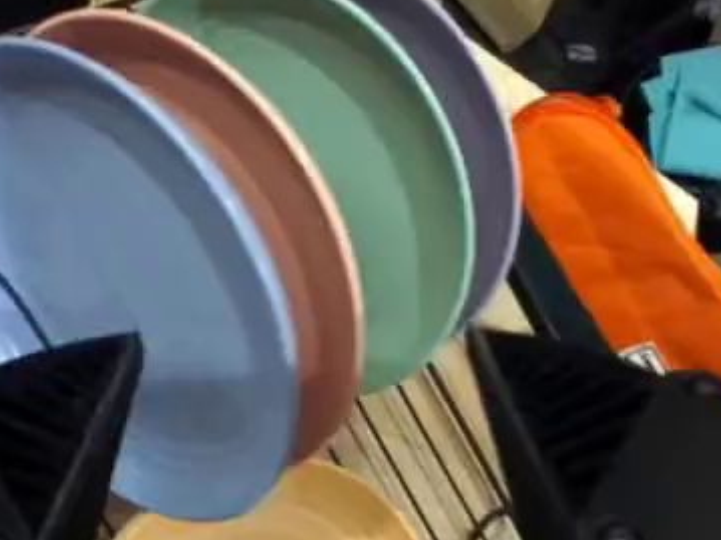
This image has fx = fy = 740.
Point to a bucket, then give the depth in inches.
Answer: I can't see the bucket here.
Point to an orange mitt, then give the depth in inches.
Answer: (x=649, y=237), 16.8 inches
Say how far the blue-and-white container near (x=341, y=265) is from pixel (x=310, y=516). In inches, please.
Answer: I can't spot any blue-and-white container.
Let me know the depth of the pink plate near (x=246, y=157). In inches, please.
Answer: 9.2 inches.
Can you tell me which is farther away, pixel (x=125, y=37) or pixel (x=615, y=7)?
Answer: Pixel (x=615, y=7).
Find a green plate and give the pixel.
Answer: (x=346, y=137)
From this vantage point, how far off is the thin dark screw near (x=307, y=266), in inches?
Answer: There isn't a thin dark screw in this view.
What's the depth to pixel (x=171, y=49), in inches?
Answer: 8.3 inches.
